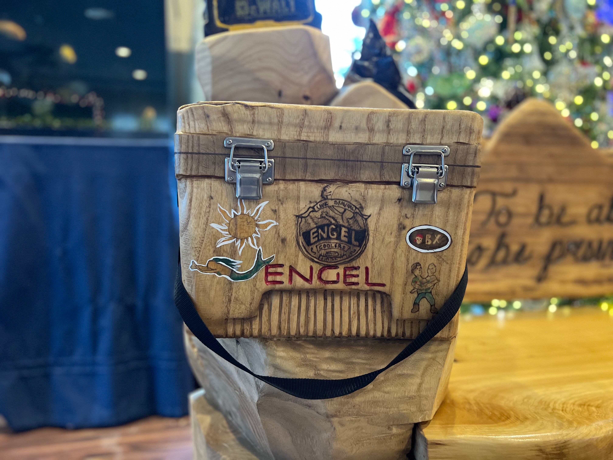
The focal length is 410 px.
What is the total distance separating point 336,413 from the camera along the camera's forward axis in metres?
0.53

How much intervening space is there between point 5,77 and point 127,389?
1.61m

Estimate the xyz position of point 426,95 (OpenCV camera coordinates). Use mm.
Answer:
(460, -517, 1578)

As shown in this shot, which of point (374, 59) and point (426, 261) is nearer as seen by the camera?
point (426, 261)

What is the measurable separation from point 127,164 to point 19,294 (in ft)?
1.56

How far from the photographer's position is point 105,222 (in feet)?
3.96

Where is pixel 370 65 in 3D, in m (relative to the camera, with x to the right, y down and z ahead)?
(0.12, -0.30, 0.75)

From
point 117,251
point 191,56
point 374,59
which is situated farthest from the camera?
point 191,56

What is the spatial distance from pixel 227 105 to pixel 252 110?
0.03m

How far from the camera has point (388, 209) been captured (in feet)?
1.64

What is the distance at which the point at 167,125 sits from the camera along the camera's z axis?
83.2 inches

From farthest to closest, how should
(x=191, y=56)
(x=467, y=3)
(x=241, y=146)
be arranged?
(x=191, y=56)
(x=467, y=3)
(x=241, y=146)

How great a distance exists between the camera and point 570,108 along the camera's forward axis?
5.38 feet

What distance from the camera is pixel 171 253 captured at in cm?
126

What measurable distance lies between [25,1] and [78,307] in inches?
62.0

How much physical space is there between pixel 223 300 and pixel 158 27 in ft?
6.45

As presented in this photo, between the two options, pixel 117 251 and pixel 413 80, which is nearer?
pixel 117 251

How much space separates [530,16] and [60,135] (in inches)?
80.1

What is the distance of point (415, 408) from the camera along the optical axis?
1.80 feet

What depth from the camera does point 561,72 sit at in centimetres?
155

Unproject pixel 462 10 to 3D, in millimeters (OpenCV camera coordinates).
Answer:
(587, -824, 1543)

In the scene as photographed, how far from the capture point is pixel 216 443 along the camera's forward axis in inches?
25.3
